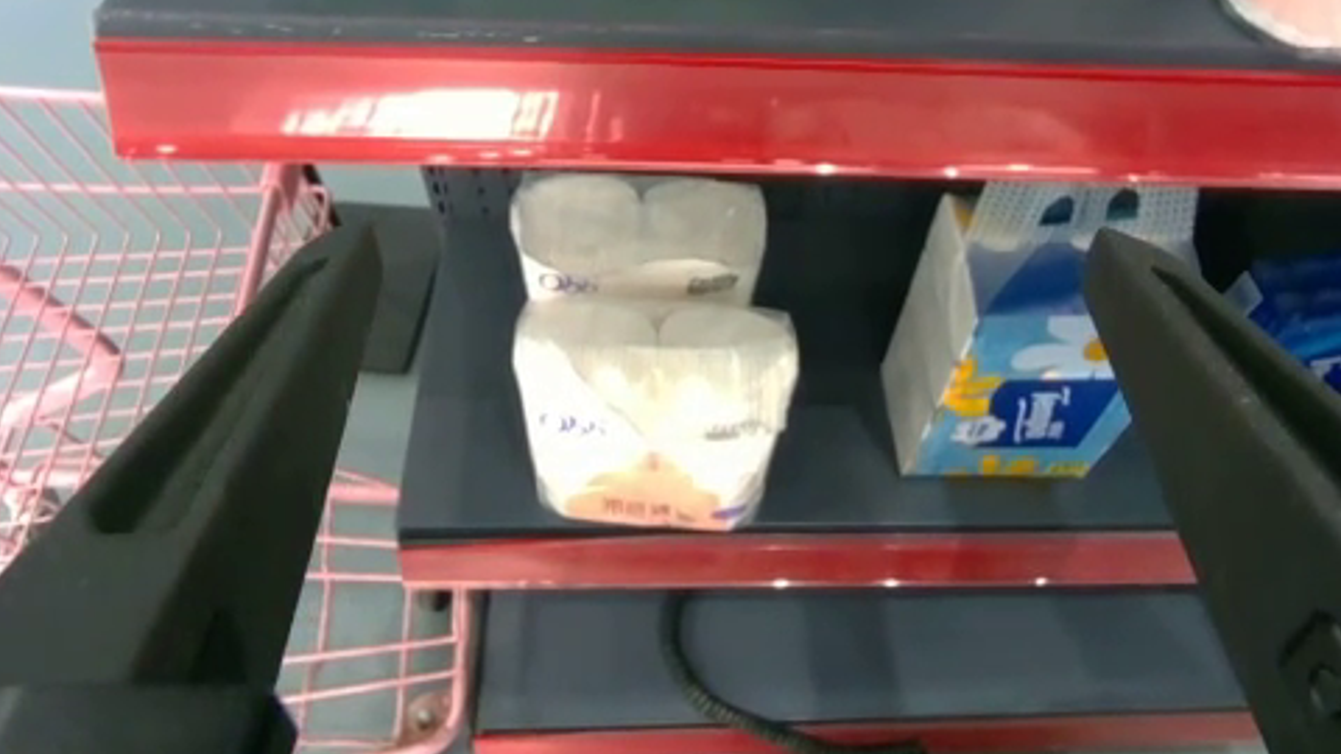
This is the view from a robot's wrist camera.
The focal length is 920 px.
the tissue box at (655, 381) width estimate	6 inches.
